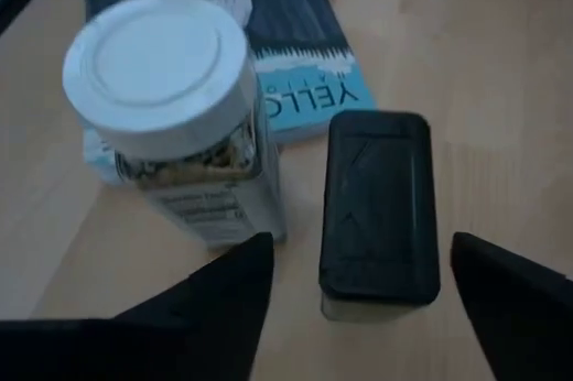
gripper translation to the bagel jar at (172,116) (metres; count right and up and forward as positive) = -0.046, +0.042, -0.016
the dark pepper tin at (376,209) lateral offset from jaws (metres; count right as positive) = +0.002
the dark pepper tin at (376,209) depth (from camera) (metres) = 0.095
